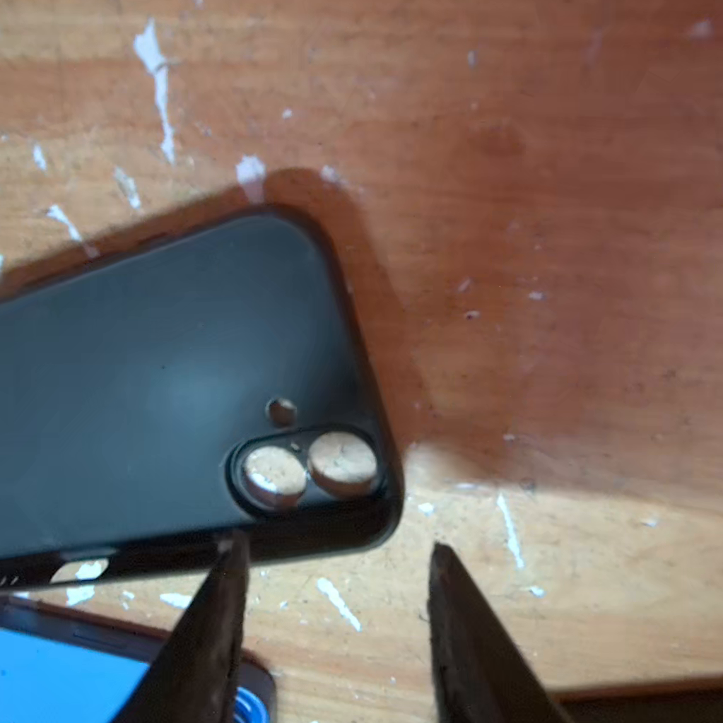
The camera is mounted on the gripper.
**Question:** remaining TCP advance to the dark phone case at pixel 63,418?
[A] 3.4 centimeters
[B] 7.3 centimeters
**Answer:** [A] 3.4 centimeters

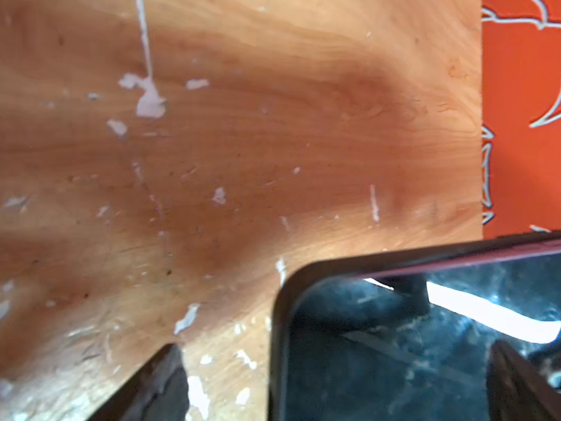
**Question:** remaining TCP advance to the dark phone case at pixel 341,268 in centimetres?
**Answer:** 1.1 centimeters

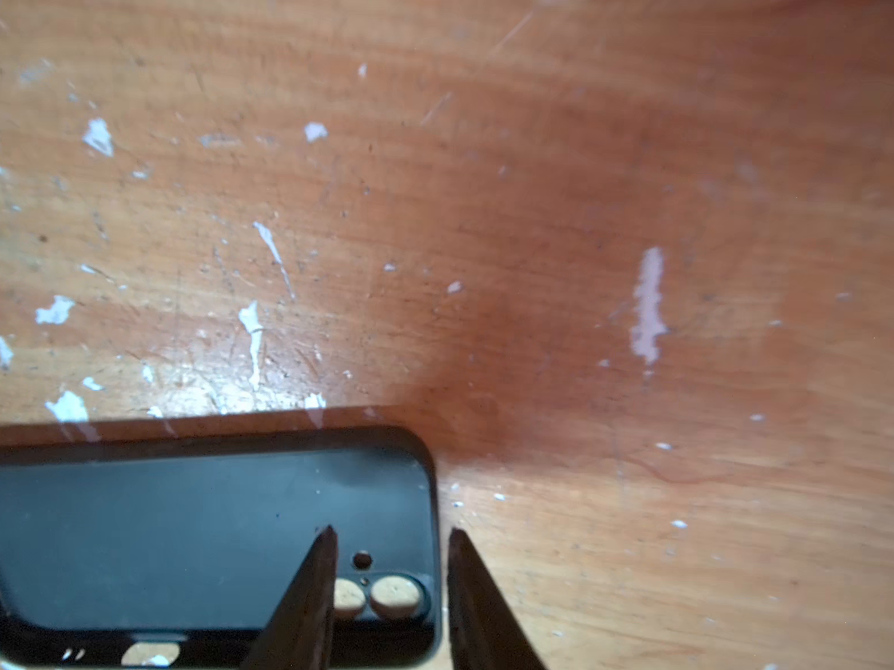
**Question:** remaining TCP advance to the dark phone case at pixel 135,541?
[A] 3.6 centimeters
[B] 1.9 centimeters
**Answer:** [B] 1.9 centimeters

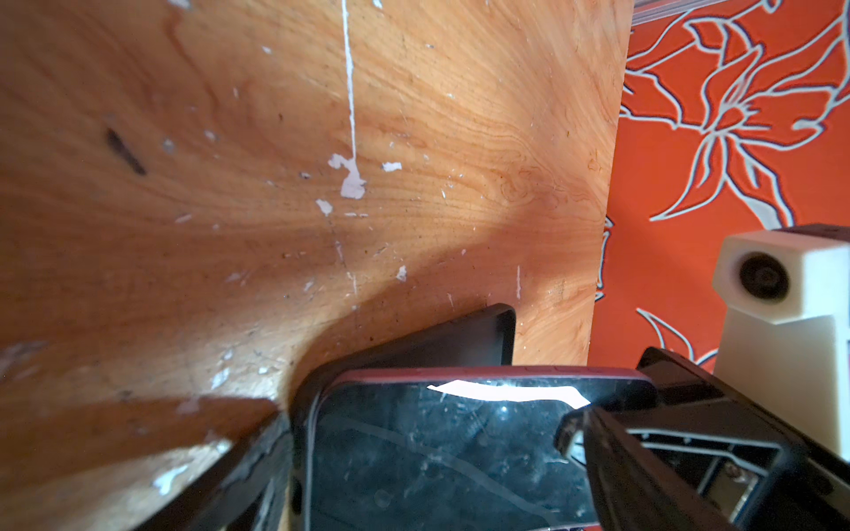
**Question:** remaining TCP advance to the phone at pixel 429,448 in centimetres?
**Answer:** 0.7 centimeters

